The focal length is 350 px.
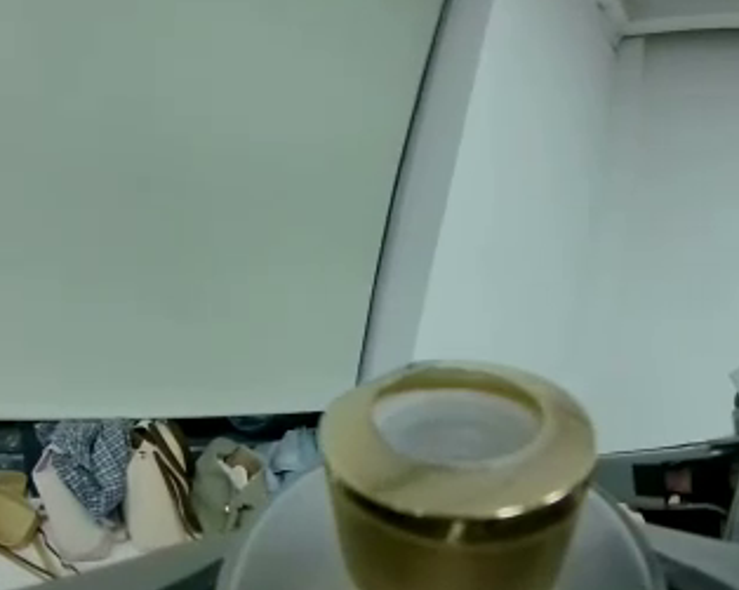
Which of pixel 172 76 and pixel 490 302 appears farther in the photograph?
pixel 490 302

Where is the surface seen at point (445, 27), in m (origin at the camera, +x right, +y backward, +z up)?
(0.227, -1.103, 0.948)

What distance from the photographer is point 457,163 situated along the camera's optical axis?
980 mm

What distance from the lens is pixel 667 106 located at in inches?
52.76

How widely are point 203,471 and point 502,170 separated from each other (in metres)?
1.211

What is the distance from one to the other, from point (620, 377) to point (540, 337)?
0.470m

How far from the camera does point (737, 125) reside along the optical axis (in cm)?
105.7

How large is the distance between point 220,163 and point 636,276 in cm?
168.4

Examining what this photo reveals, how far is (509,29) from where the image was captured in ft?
3.329

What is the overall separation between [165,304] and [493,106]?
1.063 meters

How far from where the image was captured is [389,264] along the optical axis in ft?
3.702

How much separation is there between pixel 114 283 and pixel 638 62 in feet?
7.944

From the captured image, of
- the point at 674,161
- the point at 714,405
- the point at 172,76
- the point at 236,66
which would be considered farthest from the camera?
the point at 674,161

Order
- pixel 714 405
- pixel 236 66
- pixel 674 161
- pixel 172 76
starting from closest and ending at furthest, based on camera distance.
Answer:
pixel 172 76 → pixel 236 66 → pixel 714 405 → pixel 674 161

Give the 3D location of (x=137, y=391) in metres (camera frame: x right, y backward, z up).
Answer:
(-0.566, -0.788, -0.212)

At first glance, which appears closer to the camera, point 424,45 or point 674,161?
point 424,45

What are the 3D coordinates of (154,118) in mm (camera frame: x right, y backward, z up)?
(-488, -740, 402)

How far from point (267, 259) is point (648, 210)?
165.4cm

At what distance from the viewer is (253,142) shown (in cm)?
87.4

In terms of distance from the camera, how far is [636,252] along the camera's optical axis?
1.390 metres

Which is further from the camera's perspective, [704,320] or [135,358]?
[704,320]

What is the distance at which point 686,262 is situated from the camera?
1206mm

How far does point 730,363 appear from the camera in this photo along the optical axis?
986mm
